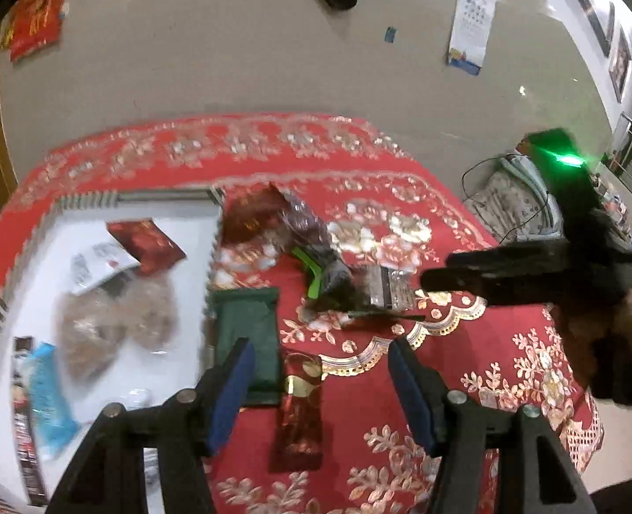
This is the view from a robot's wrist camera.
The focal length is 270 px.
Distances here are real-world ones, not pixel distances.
line length the point at <174, 391> to the point at <201, 296>	3 inches
line length the point at <423, 241> to the point at <457, 296>	3 inches
line length the point at <356, 88> to the point at <191, 240>	23 inches
the point at <191, 240> depth from viewpoint	10 inches
